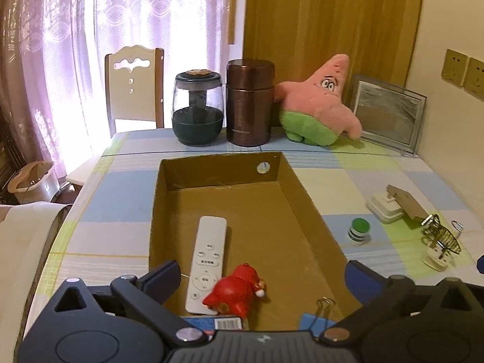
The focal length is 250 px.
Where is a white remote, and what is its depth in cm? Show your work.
Pixel: (207, 261)
Edge pixels: (191, 263), (222, 267)
Apparent size = sqrt((222 - 191)**2 + (267 - 263)**2) = 31 px
Physical size ~ 4.0 cm
Depth = focal length * physical size / apparent size = 250 * 4.0 / 31 = 32.3 cm
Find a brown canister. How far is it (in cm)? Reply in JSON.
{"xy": [250, 78], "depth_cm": 49.4}
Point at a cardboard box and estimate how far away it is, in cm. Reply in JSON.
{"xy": [276, 231], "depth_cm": 38.2}
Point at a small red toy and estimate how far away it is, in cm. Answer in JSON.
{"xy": [232, 295], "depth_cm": 25.1}
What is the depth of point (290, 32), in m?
0.52
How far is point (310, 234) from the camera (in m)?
0.35
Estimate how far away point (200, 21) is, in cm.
108.8
